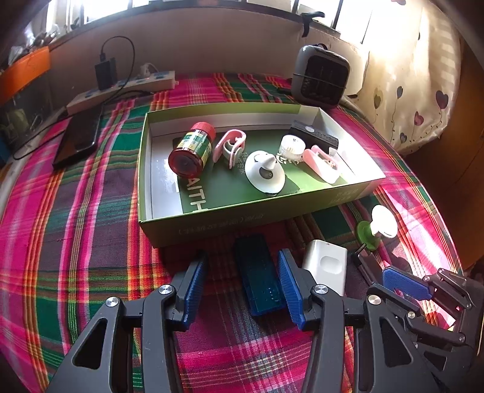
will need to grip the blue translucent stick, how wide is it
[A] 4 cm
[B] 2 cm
[B]
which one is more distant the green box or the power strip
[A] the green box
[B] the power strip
[B]
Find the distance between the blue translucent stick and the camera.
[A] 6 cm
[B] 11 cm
[B]
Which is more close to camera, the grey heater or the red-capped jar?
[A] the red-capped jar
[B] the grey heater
[A]
